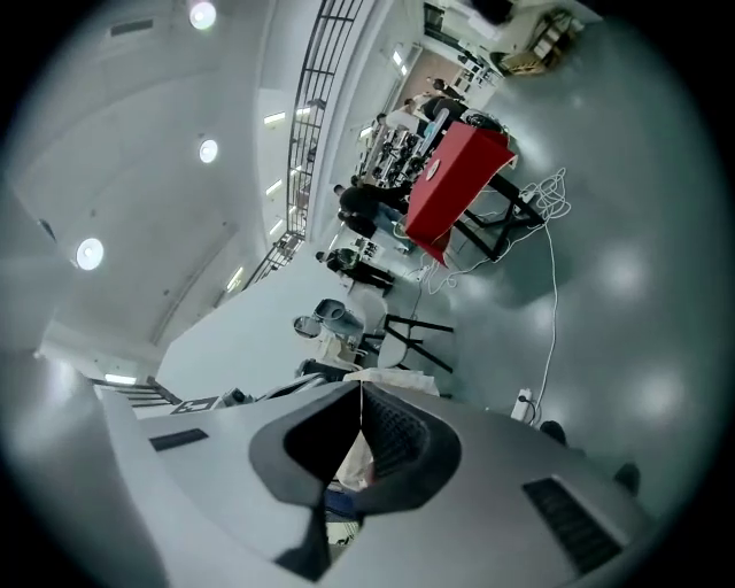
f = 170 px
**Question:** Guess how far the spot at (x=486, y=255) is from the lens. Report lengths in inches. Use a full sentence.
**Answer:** The distance between the lens and the spot at (x=486, y=255) is 49.0 in.

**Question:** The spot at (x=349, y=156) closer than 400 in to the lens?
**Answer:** Yes.

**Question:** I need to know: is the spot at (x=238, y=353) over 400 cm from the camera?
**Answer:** No.

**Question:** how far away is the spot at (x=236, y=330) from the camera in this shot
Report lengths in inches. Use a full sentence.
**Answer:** The distance from the camera to the spot at (x=236, y=330) is 114.6 in.

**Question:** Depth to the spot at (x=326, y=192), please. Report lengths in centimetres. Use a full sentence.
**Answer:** The distance between the lens and the spot at (x=326, y=192) is 436.5 cm.

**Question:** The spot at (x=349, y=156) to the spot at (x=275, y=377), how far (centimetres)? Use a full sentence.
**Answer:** Taking depth into account, the spot at (x=349, y=156) and the spot at (x=275, y=377) are 590.6 cm apart.

